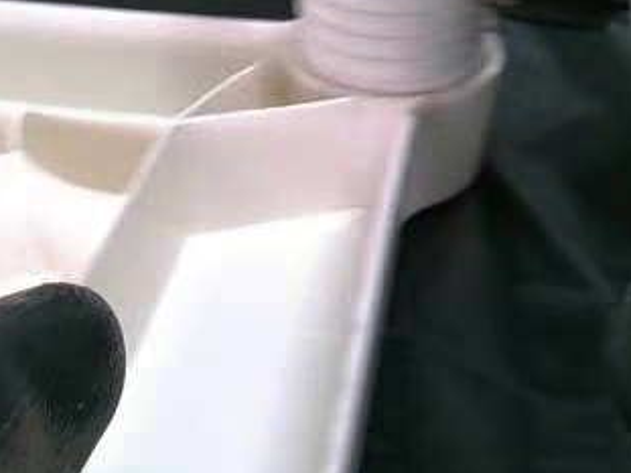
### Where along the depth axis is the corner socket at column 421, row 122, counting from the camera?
The camera is 19.7 cm from the corner socket at column 421, row 122.

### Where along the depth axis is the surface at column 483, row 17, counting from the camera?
The camera is 19.4 cm from the surface at column 483, row 17.

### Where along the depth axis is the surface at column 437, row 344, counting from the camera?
The camera is 18.5 cm from the surface at column 437, row 344.

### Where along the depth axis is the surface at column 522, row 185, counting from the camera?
The camera is 23.2 cm from the surface at column 522, row 185.

